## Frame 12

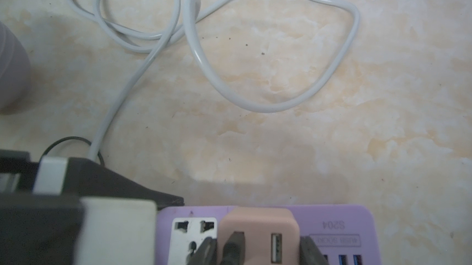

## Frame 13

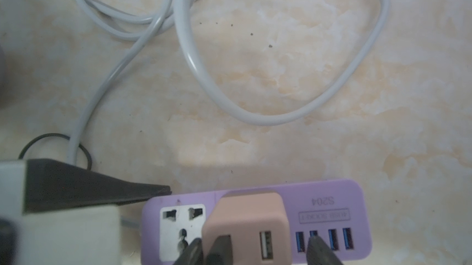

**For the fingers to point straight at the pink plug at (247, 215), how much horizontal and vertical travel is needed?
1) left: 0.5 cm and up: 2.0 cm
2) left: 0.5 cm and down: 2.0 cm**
1) left: 0.5 cm and up: 2.0 cm

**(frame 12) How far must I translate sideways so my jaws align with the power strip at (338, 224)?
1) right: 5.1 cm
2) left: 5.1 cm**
1) right: 5.1 cm

